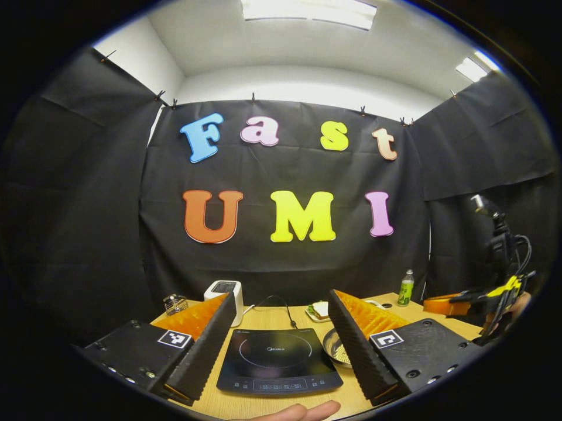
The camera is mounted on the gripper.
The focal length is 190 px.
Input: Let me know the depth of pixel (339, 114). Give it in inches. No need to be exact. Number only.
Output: 42
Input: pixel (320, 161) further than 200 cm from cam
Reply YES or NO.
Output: NO
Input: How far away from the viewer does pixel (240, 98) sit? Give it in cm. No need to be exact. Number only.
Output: 108
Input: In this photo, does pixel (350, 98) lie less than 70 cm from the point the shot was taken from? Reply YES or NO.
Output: NO
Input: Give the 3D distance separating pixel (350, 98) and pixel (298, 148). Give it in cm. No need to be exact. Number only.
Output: 75
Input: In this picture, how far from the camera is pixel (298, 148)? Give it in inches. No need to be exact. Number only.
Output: 40
